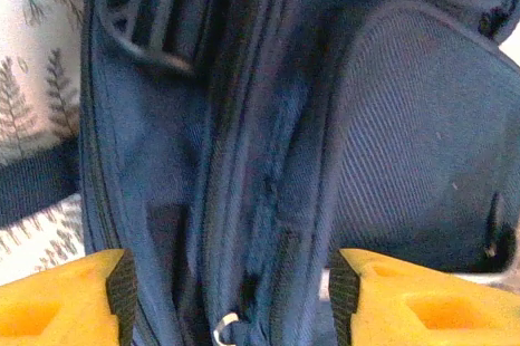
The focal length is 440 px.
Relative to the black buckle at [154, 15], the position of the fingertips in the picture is lower.
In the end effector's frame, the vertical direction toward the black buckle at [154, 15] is up.
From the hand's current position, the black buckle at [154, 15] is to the left.
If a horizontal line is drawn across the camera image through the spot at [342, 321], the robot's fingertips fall above it.
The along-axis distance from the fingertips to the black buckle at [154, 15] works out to 5.9 centimeters.
